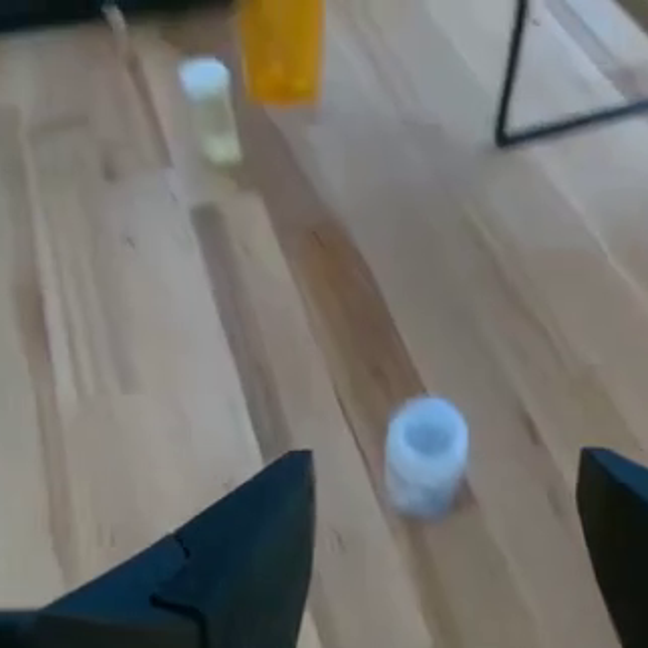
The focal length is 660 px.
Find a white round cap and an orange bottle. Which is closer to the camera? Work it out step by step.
White round cap: pixel (206, 77), depth ≈ 36.1 cm
Orange bottle: pixel (276, 69), depth ≈ 32.5 cm
Compare the depths: 32.5 < 36.1
Answer: orange bottle
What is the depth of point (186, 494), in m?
0.300
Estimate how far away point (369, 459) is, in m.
0.311
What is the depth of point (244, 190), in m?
0.399
